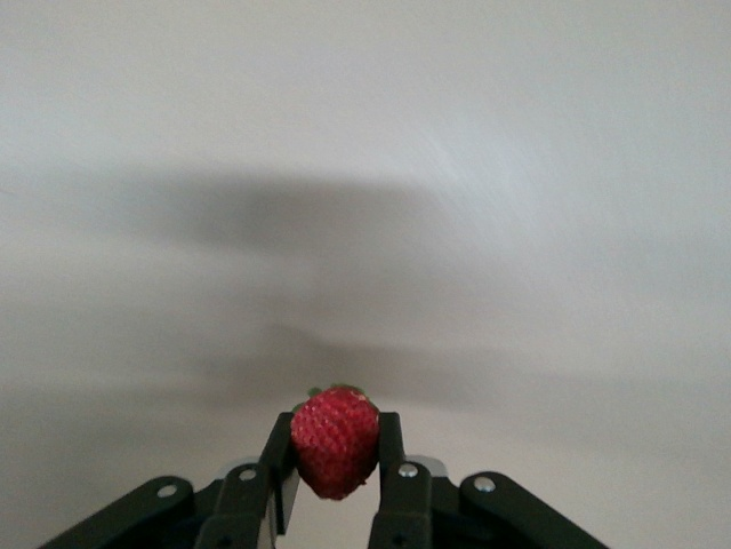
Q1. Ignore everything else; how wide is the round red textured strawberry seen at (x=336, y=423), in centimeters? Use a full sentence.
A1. The real width of the round red textured strawberry seen at (x=336, y=423) is roughly 2.6 cm.

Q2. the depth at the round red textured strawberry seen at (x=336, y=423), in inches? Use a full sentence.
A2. The range from the camera to the round red textured strawberry seen at (x=336, y=423) is 5.2 in.

